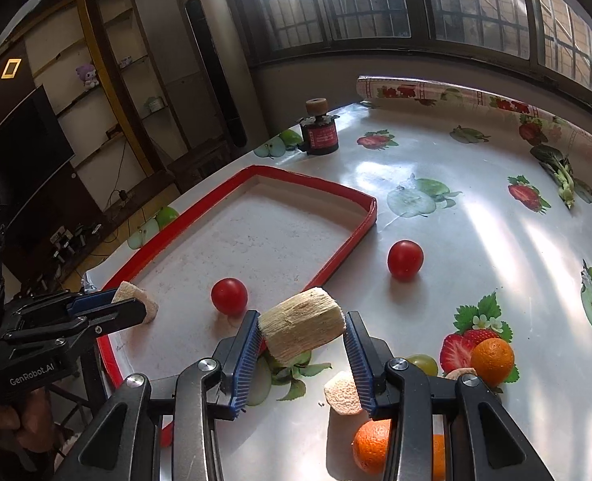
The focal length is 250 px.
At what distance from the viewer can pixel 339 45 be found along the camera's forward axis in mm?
1257

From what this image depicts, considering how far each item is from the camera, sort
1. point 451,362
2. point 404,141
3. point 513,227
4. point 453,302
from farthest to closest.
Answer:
point 404,141 > point 513,227 > point 453,302 > point 451,362

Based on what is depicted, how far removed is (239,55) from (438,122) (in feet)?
5.706

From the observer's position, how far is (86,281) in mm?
269

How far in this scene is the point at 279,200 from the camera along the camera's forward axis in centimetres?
32.1

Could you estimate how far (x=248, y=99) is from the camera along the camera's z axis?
1.741 metres

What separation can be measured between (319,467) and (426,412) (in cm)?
12.1

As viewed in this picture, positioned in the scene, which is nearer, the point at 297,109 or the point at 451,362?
the point at 451,362

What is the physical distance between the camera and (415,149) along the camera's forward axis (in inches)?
14.01

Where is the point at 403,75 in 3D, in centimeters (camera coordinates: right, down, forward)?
(57.8, -91.4, 105.3)

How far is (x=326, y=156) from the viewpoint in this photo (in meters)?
0.391

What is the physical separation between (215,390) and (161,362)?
6.75 inches

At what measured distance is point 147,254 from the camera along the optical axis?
27.9cm

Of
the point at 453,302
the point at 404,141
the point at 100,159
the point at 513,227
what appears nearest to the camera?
the point at 453,302

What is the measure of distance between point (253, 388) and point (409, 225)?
215 millimetres

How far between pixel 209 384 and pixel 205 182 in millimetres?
356

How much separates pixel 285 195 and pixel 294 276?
0.436ft

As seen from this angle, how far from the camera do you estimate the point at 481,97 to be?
0.324 meters

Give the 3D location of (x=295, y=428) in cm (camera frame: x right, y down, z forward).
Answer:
(-0.1, 12.9, 13.6)

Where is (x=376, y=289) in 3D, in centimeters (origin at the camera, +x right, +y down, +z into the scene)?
(6.8, 4.2, 20.3)

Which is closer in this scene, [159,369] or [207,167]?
[159,369]

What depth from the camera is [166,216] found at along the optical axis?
13.53 inches

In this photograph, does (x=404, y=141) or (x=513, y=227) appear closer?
(x=513, y=227)
